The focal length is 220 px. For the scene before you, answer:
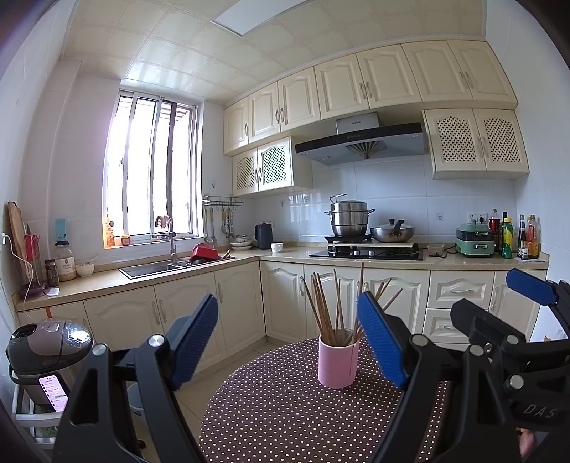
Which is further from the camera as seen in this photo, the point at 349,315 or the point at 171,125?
the point at 171,125

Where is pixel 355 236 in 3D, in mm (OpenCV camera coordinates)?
(479, -17, 1485)

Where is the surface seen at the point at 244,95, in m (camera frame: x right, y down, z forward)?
(-0.418, -1.431, 1.830)

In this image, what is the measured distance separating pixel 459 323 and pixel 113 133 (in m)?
2.099

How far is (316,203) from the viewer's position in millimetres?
2023

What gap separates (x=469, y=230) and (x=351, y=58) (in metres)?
1.448

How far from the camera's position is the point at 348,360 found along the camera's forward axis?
0.359 metres

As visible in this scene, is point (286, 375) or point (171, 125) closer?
point (286, 375)

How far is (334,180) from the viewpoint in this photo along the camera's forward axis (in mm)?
1887

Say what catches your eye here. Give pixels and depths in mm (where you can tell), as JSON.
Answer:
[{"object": "rice cooker", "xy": [46, 345]}, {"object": "steel pot", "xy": [349, 219], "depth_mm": 1473}, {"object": "sink", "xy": [156, 268]}, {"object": "pink cup", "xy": [338, 363], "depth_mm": 359}, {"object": "brown polka-dot cloth", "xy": [278, 409], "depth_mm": 317}, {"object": "wok", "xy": [392, 233], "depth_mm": 1251}]

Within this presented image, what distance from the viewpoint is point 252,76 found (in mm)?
1564

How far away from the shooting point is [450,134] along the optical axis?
100.2cm

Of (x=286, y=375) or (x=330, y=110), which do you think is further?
(x=330, y=110)

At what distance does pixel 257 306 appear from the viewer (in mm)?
1683

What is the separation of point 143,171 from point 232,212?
39.33 inches

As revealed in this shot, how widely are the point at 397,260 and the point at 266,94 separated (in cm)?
175.2

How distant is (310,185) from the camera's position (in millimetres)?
1975

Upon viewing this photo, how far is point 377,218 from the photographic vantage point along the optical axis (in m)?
1.692
